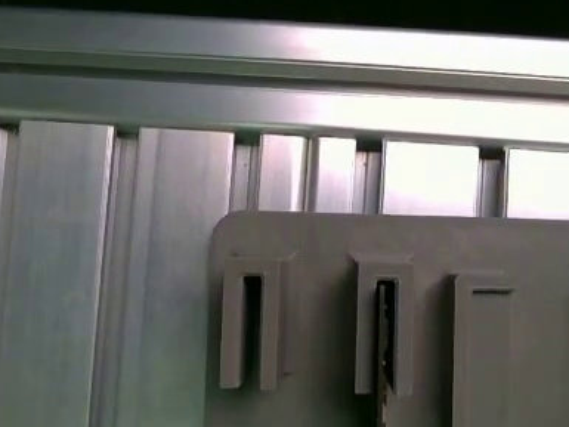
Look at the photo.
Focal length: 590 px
[request] distance the surface at x=488, y=337 and the ram near x=382, y=365
I need it in centimetres.
[reply] 3.4
[request] The surface at x=318, y=55 and the ram near x=382, y=365: which is further from the camera?
[reply] surface at x=318, y=55
[request] Checking: how far is the surface at x=408, y=145 from my camera right now? I need it in centimetres.
[reply] 18.5
[request] If I'm looking through this camera, how far away is the surface at x=488, y=337? I need it in centimetres.
[reply] 16.5
[request] Distance of the surface at x=129, y=418 from the lens? I need it in centimetres.
[reply] 18.7
